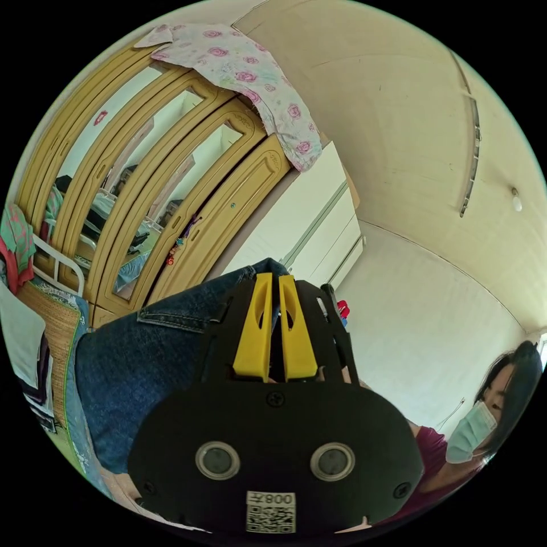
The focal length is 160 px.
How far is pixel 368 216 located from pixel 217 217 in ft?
10.33

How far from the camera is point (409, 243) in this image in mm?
2525

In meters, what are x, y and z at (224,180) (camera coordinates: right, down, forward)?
(-0.339, -0.670, 0.950)

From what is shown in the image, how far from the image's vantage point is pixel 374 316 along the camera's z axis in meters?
2.54

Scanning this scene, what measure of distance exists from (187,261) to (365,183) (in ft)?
9.30

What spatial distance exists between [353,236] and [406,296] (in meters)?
1.50

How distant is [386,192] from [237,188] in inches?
95.86

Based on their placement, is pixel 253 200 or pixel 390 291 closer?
pixel 253 200

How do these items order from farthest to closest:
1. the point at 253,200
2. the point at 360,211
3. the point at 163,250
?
1. the point at 360,211
2. the point at 253,200
3. the point at 163,250

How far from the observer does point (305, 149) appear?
109.6 cm

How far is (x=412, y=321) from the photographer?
2.14 meters

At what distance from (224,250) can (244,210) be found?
0.38m

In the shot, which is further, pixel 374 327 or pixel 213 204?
pixel 374 327

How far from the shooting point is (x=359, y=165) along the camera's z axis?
1.91m

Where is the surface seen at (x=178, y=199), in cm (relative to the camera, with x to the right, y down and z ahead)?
(-63.5, -52.6, 88.0)

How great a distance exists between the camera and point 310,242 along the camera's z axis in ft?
5.71

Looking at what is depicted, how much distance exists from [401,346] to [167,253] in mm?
3424

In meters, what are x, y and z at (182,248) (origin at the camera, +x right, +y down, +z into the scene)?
(-0.644, -0.213, 1.005)

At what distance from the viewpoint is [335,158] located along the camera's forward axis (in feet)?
4.34

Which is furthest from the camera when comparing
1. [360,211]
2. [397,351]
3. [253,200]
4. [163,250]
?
[360,211]

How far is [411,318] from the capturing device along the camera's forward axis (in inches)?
85.17

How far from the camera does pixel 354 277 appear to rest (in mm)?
2912

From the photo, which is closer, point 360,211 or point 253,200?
point 253,200
